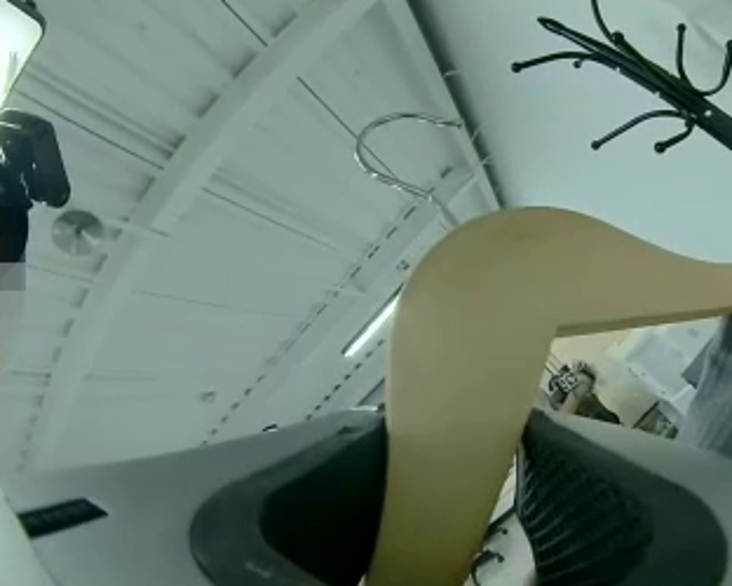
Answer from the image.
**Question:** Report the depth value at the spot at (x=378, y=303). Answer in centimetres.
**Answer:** 350.4 centimetres

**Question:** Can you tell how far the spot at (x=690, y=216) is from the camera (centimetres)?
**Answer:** 98.5 centimetres

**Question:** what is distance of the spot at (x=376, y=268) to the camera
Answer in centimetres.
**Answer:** 313.1 centimetres

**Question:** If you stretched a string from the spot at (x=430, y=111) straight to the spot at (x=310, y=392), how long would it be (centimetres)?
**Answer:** 326.4 centimetres

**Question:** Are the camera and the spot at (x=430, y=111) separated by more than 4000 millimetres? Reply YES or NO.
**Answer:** NO

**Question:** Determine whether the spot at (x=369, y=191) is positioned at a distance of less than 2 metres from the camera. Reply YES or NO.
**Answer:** NO

